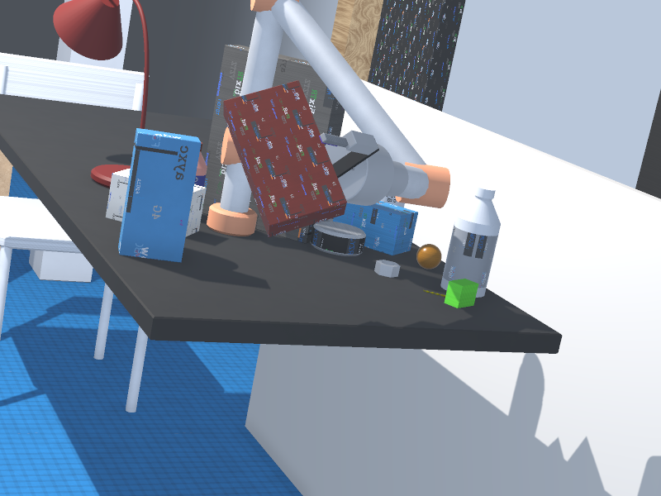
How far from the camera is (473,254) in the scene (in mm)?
1782

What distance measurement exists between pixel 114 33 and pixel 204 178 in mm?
427

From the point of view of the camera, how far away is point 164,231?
1.661 metres

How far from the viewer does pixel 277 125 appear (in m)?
1.460

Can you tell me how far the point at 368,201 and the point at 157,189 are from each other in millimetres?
291

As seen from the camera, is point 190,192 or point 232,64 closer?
point 190,192

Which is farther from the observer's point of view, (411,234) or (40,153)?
(40,153)

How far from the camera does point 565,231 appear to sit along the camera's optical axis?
6.875 ft

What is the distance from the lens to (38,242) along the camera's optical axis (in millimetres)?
2992

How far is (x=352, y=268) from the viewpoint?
183.0 centimetres

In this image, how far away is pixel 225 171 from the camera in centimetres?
189.3

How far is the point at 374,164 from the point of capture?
154.6 centimetres

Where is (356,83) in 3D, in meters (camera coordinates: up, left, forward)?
(0.234, -0.037, 1.733)

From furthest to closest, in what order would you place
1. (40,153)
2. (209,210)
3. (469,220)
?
(40,153) > (209,210) > (469,220)

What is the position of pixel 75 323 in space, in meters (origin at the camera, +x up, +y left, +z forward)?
(-0.239, 0.804, 3.830)

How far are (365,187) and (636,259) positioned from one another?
0.594 meters

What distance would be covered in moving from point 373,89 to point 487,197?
1.026m
